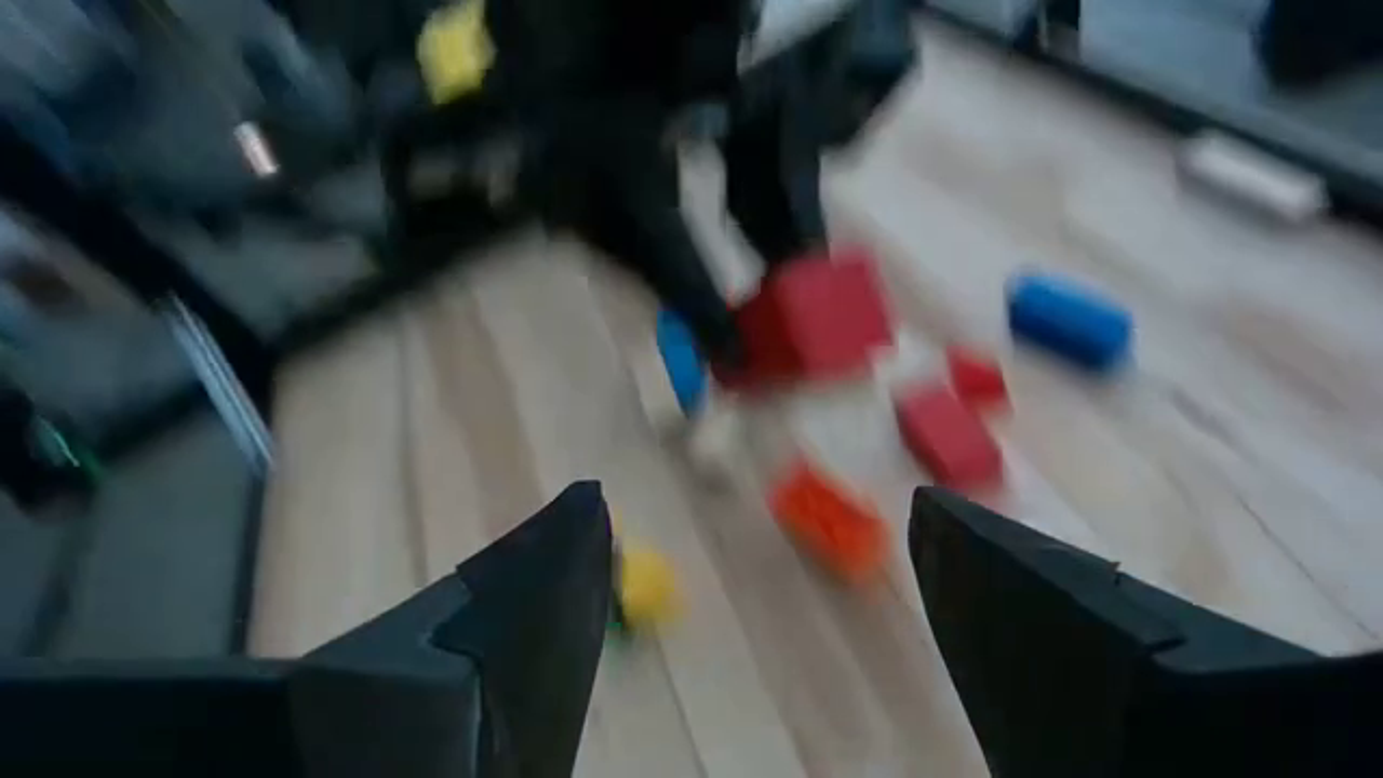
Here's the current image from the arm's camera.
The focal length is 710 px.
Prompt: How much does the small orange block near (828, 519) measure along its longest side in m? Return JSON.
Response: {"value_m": 0.067}

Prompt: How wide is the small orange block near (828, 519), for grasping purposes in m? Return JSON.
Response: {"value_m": 0.037}

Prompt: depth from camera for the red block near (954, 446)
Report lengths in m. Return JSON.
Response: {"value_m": 0.359}

